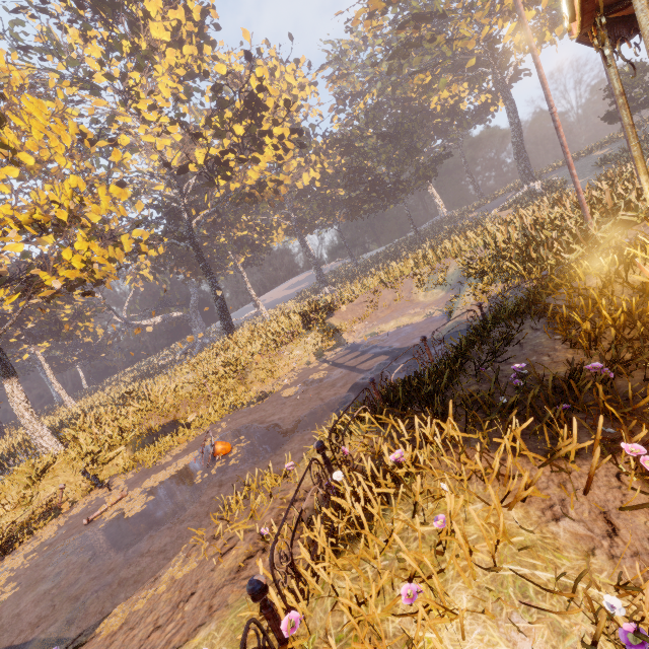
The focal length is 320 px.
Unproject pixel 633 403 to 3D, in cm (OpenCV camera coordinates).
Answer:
(353, 90, 371)

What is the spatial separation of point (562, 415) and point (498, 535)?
63.8 inches

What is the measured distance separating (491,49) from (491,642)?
4919cm

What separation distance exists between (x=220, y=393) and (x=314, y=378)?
598 centimetres

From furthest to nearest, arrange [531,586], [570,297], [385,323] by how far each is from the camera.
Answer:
[385,323], [570,297], [531,586]

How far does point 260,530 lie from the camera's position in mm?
5125

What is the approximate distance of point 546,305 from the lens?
6.30m

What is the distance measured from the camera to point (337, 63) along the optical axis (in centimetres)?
5762

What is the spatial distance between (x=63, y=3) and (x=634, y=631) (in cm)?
3664

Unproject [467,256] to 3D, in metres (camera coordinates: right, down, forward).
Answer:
(7.66, -3.65, 17.31)

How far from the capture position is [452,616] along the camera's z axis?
2.31 m

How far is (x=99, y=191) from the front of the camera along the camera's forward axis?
41.9 feet

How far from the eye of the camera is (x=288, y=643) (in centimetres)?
270

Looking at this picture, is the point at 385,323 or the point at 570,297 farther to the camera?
the point at 385,323

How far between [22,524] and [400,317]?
16.1 meters

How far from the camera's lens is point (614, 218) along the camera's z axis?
1041 cm

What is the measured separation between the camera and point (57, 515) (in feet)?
34.3

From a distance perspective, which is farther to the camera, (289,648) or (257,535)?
(257,535)

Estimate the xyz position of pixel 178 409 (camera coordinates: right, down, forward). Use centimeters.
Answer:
(-672, 391, 1499)

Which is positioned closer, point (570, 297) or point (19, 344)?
point (570, 297)

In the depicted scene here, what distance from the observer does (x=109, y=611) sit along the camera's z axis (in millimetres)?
5184

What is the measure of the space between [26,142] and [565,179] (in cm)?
4066

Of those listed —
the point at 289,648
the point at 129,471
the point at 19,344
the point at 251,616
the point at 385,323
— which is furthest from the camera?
the point at 19,344
